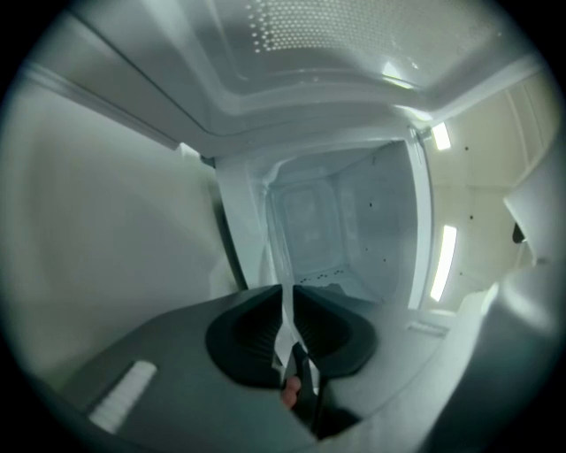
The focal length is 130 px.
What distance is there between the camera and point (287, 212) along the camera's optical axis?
38.4 cm

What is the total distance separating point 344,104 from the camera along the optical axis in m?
0.066

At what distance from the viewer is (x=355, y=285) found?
309 millimetres

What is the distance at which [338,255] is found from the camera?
1.296ft

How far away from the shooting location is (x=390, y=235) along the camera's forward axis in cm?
19.7

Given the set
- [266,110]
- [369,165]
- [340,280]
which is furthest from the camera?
[340,280]

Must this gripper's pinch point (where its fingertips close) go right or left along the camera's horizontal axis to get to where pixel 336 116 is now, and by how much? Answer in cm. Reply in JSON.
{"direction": "right", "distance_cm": 3.0}

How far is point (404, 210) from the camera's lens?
15.2 cm

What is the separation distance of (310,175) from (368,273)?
287mm

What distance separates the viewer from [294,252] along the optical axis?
399mm

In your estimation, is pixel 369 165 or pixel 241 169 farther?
pixel 369 165

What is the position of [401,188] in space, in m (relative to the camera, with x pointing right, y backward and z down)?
(0.164, -0.146, -0.047)

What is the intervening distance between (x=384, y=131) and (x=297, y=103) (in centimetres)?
10.2

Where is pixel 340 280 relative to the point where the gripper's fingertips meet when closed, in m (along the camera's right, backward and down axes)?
(0.154, -0.235, 0.112)

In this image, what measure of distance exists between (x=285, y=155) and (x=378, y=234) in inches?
9.34

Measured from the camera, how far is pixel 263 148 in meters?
0.107

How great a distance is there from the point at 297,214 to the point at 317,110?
31.8 centimetres

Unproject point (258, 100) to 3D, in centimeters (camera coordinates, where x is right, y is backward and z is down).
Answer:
(-1.4, -5.7, -6.7)

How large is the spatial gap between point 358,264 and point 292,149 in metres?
0.339

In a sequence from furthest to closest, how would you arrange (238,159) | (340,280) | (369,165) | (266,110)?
(340,280) → (369,165) → (238,159) → (266,110)

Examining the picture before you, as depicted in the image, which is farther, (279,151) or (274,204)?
(274,204)

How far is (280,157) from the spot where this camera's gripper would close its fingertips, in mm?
119

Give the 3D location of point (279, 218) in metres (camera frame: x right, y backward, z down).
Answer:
(-0.014, -0.381, -0.012)

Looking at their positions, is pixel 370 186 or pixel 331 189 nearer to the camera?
pixel 370 186

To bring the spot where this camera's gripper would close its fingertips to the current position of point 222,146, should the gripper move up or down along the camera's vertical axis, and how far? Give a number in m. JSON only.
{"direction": "up", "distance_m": 0.111}

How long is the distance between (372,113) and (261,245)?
149 millimetres

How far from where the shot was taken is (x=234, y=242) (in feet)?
0.402
